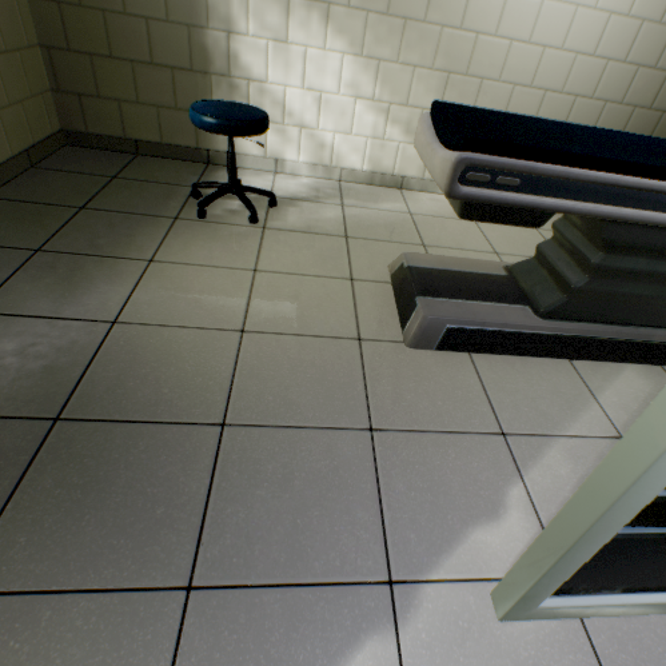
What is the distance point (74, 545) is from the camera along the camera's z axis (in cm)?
111

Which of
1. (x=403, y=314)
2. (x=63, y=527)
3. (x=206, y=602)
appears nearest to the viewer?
(x=206, y=602)

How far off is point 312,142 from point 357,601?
120 inches

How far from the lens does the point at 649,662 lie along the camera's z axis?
3.29ft

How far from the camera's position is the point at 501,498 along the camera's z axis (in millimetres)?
1326

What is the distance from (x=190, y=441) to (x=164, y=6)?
2.80 meters

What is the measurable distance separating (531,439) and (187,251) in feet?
6.11

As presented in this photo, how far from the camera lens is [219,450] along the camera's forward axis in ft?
4.48

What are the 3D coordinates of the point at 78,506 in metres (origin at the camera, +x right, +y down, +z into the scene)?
(-0.67, 0.46, 1.19)

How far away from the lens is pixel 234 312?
1928mm

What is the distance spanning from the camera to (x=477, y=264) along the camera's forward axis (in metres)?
2.29

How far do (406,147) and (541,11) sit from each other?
119 centimetres

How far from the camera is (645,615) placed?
3.56 feet

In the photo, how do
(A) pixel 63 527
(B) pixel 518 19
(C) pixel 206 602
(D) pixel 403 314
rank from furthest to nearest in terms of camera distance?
(B) pixel 518 19 > (D) pixel 403 314 > (A) pixel 63 527 > (C) pixel 206 602

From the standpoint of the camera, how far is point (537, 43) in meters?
2.88

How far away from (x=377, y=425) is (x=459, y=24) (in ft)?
9.18

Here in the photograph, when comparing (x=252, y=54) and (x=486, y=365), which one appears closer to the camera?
(x=486, y=365)

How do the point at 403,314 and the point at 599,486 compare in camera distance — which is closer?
the point at 599,486

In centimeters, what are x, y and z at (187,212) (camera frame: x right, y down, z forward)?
(-86, -72, 264)

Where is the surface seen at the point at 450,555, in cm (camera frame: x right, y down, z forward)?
(33, 63, 117)

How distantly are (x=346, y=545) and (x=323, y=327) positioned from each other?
3.18 feet

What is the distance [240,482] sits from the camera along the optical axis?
1.29 metres

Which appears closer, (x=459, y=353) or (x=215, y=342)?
(x=215, y=342)
